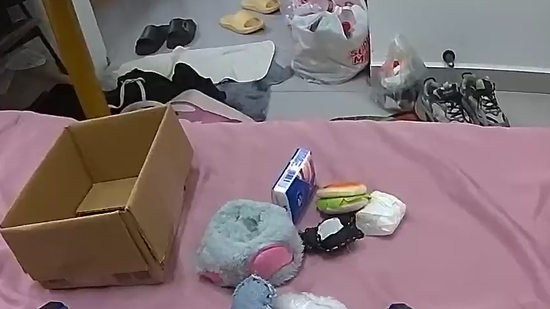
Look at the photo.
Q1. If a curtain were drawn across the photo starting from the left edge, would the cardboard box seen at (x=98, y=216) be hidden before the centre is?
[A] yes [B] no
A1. A

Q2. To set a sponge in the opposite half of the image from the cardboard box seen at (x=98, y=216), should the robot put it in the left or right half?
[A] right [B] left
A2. A

